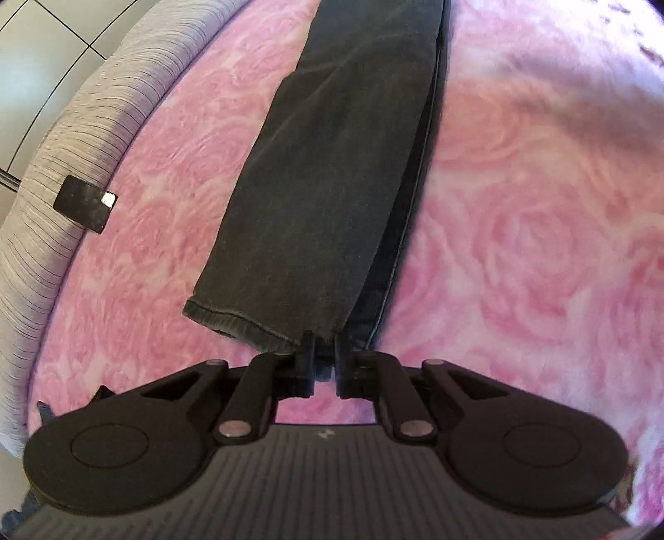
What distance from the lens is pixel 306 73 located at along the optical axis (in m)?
0.278

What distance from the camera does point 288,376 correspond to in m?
0.099

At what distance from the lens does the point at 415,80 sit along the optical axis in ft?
0.730

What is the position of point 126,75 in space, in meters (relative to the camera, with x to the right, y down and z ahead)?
(-0.391, -0.367, 0.416)

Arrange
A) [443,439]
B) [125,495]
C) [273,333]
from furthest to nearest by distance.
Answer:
[273,333]
[443,439]
[125,495]

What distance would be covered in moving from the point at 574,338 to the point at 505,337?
44 mm

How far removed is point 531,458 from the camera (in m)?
0.044

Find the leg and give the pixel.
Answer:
[323, 187]

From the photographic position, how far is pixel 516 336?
0.147m

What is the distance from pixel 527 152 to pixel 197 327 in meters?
0.288

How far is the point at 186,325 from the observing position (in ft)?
0.806

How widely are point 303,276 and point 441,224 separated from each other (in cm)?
9.3

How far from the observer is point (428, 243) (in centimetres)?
18.6

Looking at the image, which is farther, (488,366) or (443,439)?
(488,366)

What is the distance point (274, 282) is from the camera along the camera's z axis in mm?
200

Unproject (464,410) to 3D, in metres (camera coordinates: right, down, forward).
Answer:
(0.033, 0.035, 0.065)

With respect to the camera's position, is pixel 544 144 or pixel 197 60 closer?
pixel 544 144

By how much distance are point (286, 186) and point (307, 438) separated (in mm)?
192
